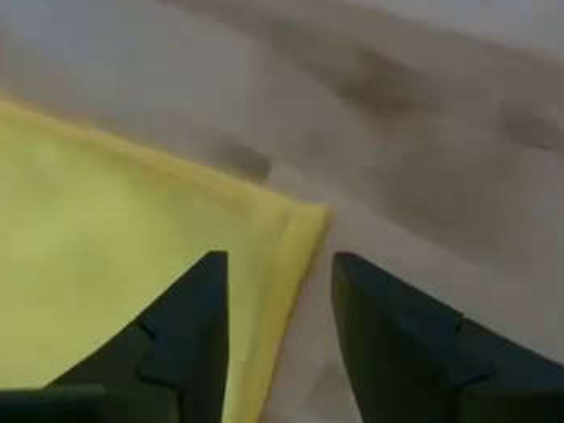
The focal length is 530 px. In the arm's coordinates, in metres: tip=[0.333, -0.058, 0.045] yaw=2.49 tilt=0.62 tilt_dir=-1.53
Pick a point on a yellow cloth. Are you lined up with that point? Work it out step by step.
Yellow cloth: pixel (38, 223)
Where the gripper would land if lowered straight down: (352, 265)
Offset right in the picture ≈ -0.122 m
Offset up in the picture ≈ 0.013 m
Picture right, in the arm's axes = (cos(yaw), sin(yaw)) = (cos(2.49), sin(2.49)) = (-0.795, 0.606)
Picture up, in the arm's axes = (-sin(yaw), cos(yaw)) = (-0.606, -0.795)
Move = offset right * picture right + offset up * picture up = -0.122 * (-0.795, 0.606) + 0.013 * (-0.606, -0.795) = (0.089, -0.084) m
Goal = tip + move = (0.333, -0.058) + (0.089, -0.084) = (0.422, -0.142) m
Distance to move = sqrt(0.089^2 + (-0.084)^2) = 0.122 m
Lined up (within 0.02 m)? 0.122 >= 0.02, so no
